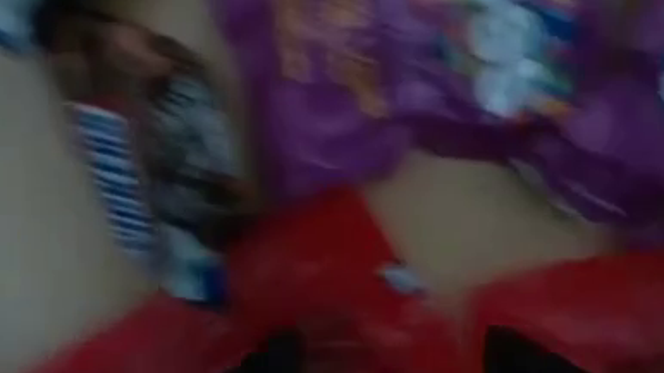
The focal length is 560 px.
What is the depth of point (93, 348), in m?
0.120
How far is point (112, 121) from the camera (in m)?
0.093
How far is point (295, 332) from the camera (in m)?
0.103
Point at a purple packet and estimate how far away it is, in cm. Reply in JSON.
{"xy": [405, 40], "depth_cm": 9.6}
